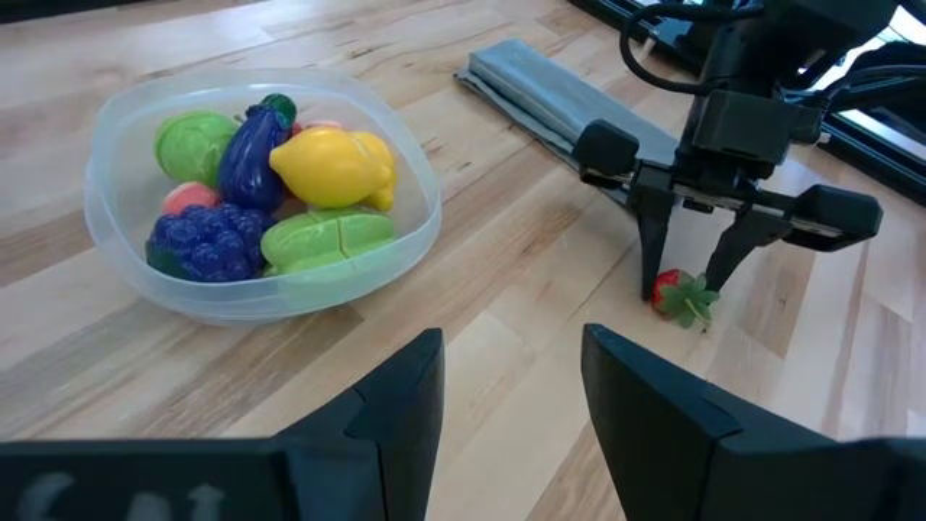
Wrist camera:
Is there more horizontal room between the dark purple aubergine and the left edge of the photo than between it and the right edge? no
Suppose the dark purple aubergine gets nudged to the left in the picture; would it end up more centred? no
Which direction, right or left, do you sweep the yellow lemon to get it closer to the gripper, as the camera sees it? right
